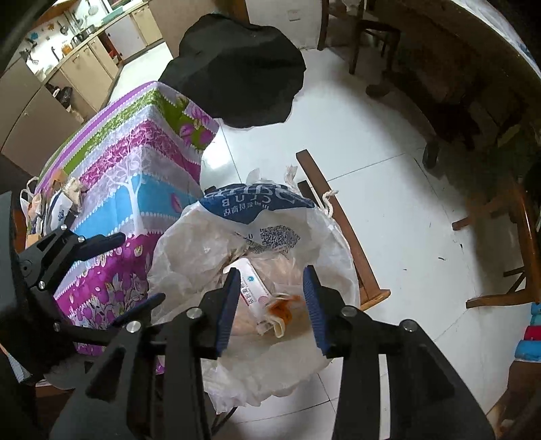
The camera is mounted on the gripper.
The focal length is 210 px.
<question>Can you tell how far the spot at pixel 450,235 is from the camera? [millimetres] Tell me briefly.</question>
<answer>The z-distance from the camera to the spot at pixel 450,235 is 614 millimetres.</answer>
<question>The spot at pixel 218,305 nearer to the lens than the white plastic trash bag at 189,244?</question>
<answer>yes</answer>
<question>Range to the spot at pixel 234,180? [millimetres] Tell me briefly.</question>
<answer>From the lens, the spot at pixel 234,180 is about 777 millimetres away.</answer>
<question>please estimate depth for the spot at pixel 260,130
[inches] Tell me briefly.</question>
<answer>Looking through the camera, the spot at pixel 260,130 is about 33.3 inches away.</answer>
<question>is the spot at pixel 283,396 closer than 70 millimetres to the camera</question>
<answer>no</answer>
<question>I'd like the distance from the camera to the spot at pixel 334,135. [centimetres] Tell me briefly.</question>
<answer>Looking through the camera, the spot at pixel 334,135 is about 80.5 centimetres away.</answer>
